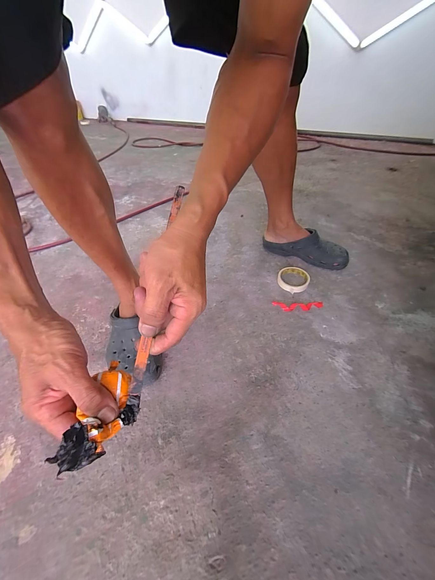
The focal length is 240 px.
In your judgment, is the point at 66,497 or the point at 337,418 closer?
the point at 66,497

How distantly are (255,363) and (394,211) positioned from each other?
3.416 feet

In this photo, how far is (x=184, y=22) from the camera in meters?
0.458

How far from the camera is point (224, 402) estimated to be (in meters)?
0.468

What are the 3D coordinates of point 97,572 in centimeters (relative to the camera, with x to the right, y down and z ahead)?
(-16.0, 37.6, 31.7)

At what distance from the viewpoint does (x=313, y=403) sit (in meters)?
0.464

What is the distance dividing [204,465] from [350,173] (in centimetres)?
163.0

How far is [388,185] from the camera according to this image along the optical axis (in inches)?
49.55

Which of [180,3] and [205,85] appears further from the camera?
[205,85]

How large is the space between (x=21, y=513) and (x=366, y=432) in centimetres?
57.6

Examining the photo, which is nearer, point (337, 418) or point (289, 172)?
point (337, 418)

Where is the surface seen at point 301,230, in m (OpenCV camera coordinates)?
(0.260, -0.185, 0.735)

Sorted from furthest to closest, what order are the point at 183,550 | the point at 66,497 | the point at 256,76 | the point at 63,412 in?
the point at 66,497 > the point at 183,550 > the point at 256,76 > the point at 63,412

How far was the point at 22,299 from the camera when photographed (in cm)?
23.9

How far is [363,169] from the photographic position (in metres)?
1.480

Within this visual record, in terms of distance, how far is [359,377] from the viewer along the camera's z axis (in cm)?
50.2

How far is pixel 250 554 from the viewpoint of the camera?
32.7 cm

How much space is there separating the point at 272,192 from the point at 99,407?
25.36 inches

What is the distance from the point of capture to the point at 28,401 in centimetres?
22.2

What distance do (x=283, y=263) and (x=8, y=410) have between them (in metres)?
0.767

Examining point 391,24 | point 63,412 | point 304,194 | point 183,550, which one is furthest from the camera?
point 391,24

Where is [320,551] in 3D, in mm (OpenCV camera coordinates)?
(142, 360, 328)

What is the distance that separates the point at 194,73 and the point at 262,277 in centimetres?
243.3
